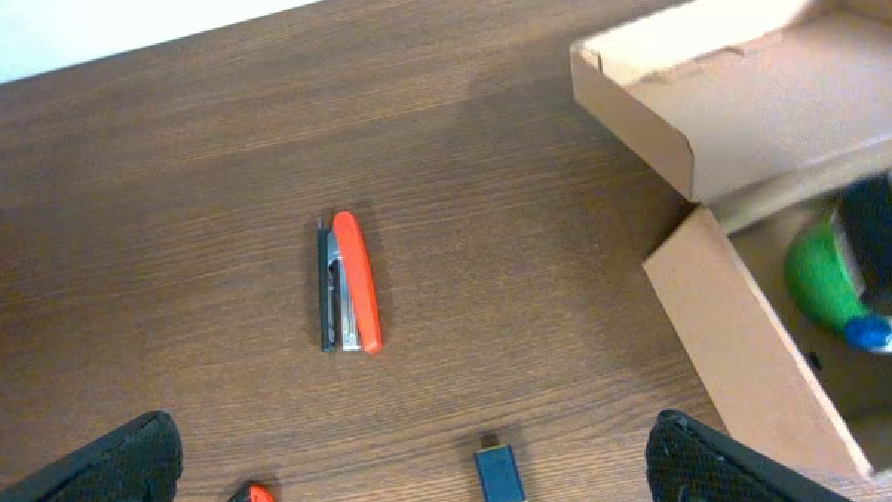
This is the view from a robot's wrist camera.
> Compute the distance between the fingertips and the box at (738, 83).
About 32.8 cm.
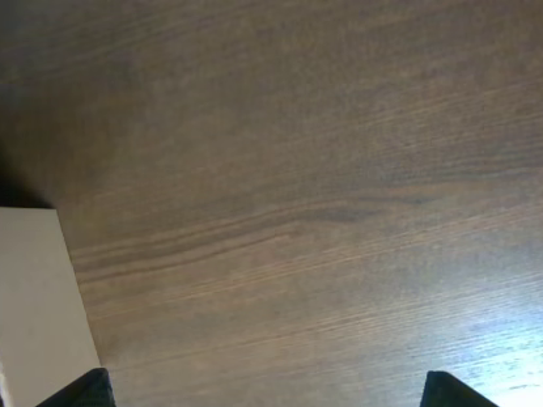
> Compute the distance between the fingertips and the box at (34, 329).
About 24.9 cm.
